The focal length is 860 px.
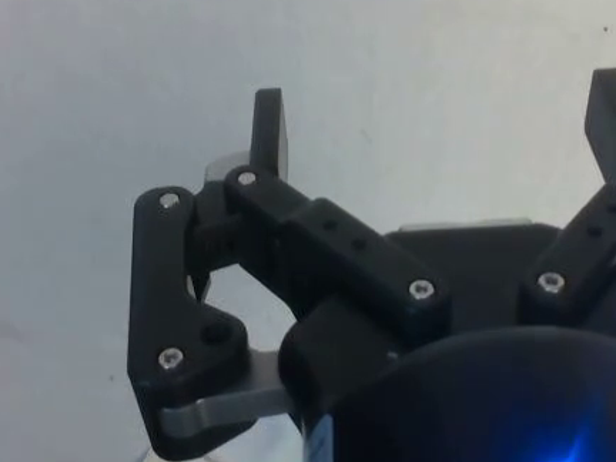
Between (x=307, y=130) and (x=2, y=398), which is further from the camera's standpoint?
(x=2, y=398)

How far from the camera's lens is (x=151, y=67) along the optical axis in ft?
1.527

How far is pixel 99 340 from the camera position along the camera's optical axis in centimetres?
60.8

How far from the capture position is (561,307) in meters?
0.129

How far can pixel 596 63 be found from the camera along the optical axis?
45.4 centimetres

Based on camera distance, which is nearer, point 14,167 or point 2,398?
point 14,167

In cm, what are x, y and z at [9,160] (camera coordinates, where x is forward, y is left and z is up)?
(50.9, 17.2, 4.1)

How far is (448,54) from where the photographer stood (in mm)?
454

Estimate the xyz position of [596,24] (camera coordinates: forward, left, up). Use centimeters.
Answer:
(44.0, -14.7, 10.5)

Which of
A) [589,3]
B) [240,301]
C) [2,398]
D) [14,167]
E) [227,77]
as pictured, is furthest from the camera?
[2,398]

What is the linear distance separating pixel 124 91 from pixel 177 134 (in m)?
0.038

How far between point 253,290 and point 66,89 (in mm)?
180

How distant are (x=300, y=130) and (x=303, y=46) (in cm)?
5.3

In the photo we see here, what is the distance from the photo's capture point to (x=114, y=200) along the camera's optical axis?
526 millimetres

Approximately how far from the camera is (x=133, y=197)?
52.5 centimetres

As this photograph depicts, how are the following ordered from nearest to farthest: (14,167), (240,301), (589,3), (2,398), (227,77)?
(589,3)
(227,77)
(14,167)
(240,301)
(2,398)

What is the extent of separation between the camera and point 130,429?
2.215 feet

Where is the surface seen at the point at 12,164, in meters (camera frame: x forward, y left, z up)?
(0.510, 0.171, 0.039)

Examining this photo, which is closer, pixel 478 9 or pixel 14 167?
pixel 478 9

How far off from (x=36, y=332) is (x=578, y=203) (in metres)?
0.370

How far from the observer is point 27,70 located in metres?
0.469

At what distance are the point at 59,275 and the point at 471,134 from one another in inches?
10.99

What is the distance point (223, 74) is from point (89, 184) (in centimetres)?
11.3
